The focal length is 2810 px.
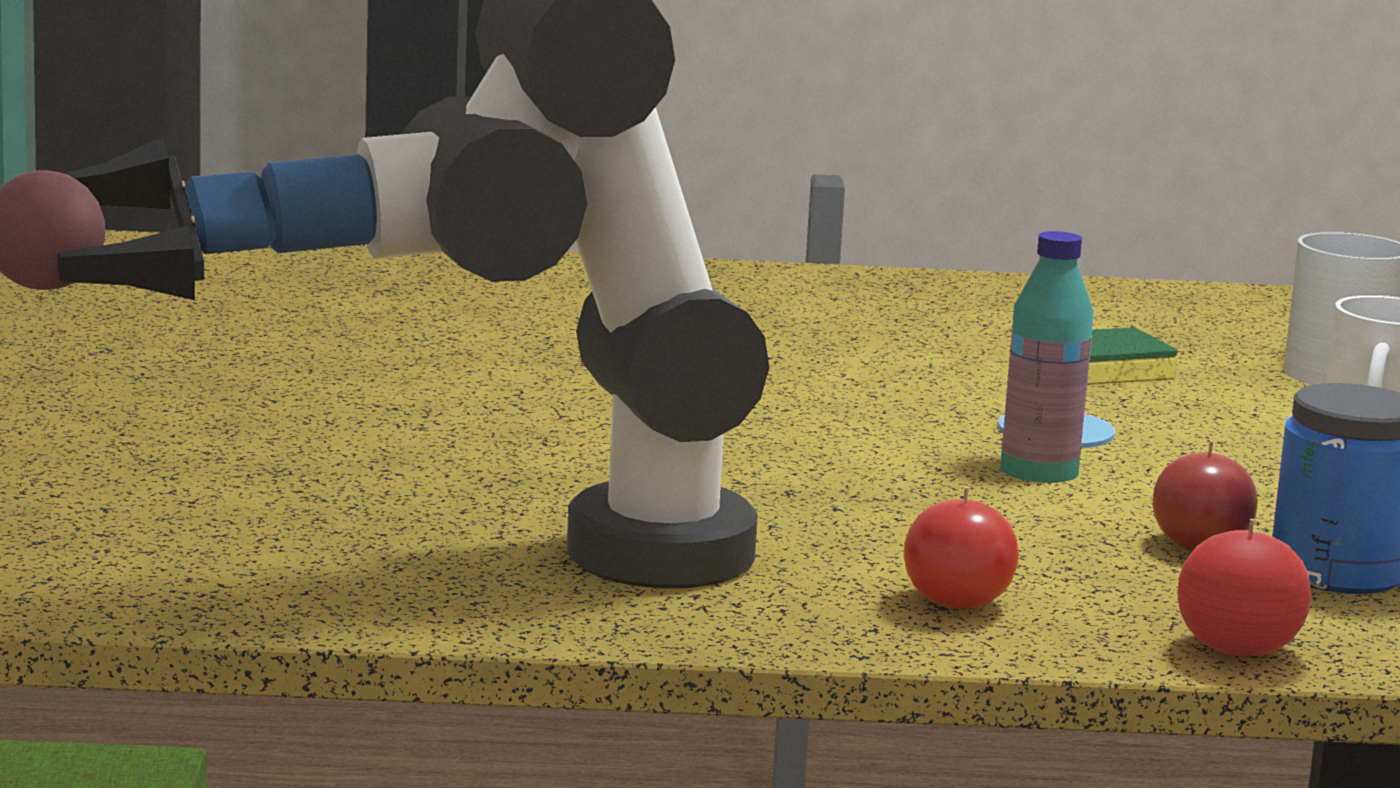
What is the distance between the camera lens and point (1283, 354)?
231.8 cm

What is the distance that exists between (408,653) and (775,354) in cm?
70.7

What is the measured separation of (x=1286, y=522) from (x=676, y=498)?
1.278 feet

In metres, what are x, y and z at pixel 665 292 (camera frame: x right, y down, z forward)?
(-0.021, -0.061, 1.678)

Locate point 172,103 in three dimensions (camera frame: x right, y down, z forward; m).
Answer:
(-0.767, -0.423, 4.091)

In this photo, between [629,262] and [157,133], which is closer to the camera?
[629,262]

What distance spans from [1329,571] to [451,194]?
0.605 meters

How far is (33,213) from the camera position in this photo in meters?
1.536

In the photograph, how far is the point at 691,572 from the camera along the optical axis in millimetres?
1710

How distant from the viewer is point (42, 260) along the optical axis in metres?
1.541

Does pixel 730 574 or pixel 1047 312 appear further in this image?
pixel 1047 312

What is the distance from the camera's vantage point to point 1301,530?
1766mm

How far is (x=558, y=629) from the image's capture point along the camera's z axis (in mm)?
1639

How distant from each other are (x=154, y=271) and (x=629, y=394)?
297 millimetres

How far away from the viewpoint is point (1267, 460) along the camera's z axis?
203.2cm

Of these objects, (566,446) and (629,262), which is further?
(566,446)

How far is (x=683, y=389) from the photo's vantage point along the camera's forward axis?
1685 millimetres
